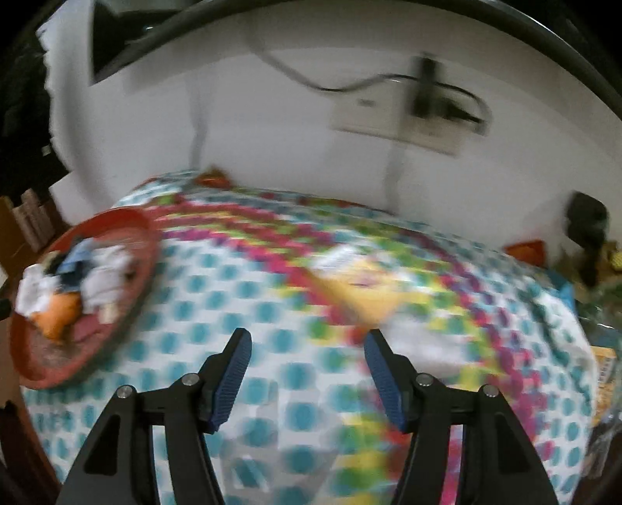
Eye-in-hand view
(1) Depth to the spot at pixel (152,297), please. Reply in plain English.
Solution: 23 centimeters.
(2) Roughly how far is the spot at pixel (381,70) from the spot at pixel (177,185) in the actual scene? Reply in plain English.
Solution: They're about 39 centimeters apart.
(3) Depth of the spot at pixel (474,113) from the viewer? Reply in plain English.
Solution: Roughly 19 centimeters from the viewpoint.
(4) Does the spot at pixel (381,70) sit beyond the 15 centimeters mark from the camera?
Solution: Yes
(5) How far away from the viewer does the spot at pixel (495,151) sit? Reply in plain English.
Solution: I'd estimate 21 centimeters.
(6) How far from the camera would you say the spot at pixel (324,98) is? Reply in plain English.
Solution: Maybe 26 centimeters.
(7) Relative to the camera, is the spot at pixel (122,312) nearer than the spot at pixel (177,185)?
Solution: Yes
